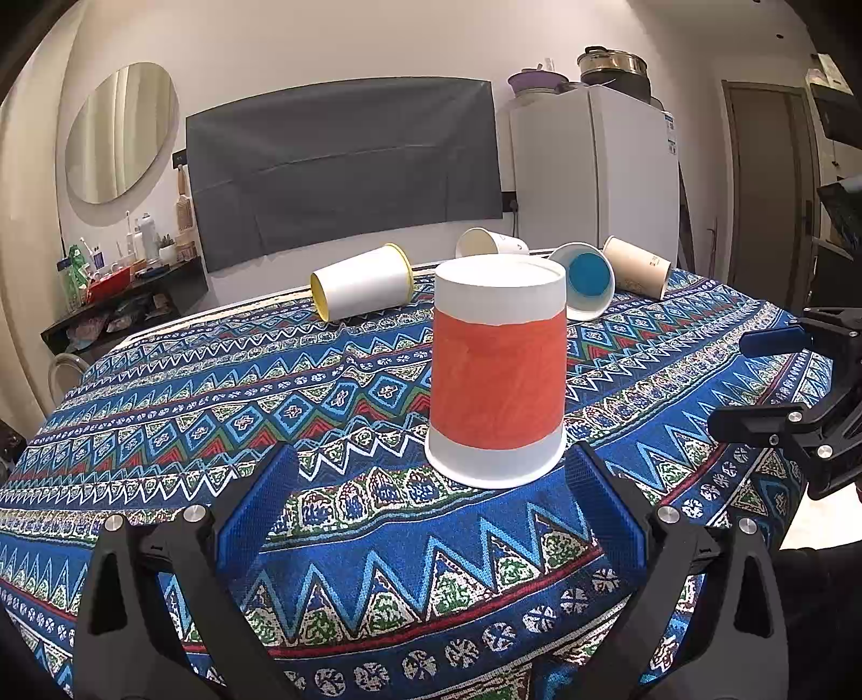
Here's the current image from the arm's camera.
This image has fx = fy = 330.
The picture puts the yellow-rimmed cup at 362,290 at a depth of 31 centimetres.
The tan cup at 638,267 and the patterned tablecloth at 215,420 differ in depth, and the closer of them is the patterned tablecloth.
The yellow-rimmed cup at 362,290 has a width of 6 centimetres.
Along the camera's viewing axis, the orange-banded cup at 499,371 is 12 centimetres out.
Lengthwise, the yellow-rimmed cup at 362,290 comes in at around 11 centimetres.
